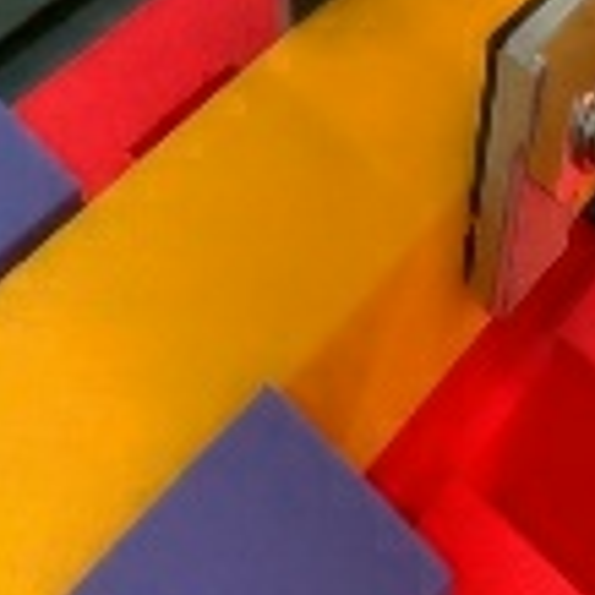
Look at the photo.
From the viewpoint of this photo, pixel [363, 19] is 14.0 centimeters away.
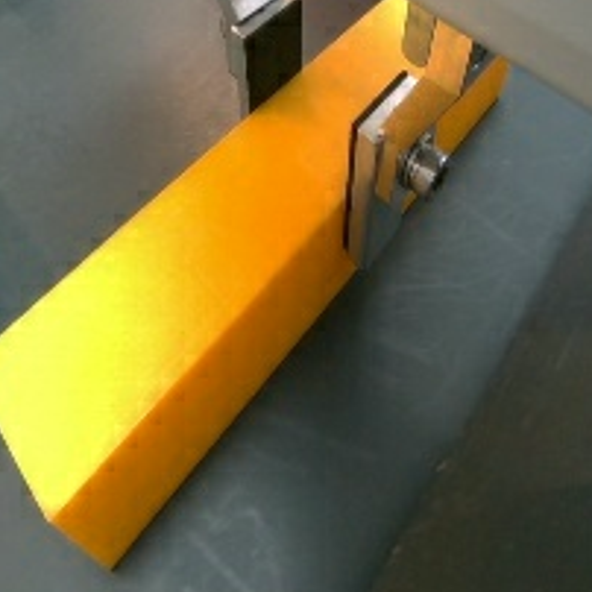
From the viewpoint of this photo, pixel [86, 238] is 16.2 centimeters away.
